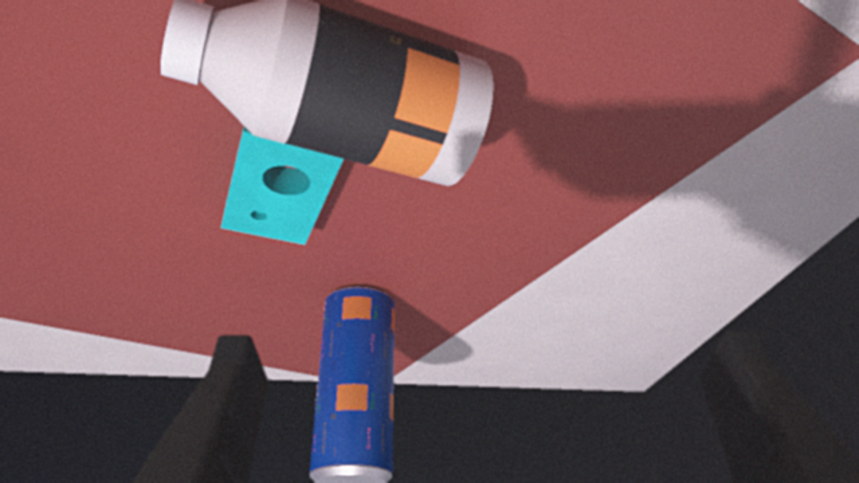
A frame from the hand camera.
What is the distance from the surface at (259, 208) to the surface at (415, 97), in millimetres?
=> 142
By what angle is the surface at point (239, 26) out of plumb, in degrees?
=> 12
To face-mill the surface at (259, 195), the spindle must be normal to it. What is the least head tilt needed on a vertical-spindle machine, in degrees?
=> 0
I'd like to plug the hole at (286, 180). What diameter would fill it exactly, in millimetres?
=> 25
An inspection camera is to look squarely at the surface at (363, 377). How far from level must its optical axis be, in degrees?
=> 0
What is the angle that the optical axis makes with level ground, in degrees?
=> 33
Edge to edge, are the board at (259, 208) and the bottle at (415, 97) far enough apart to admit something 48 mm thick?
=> no
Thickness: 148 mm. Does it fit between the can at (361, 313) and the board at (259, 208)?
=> no
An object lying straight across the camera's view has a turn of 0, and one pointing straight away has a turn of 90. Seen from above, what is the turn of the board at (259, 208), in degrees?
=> 67
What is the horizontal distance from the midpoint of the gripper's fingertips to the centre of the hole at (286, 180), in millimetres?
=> 149
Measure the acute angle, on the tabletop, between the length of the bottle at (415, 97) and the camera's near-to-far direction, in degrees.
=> 66
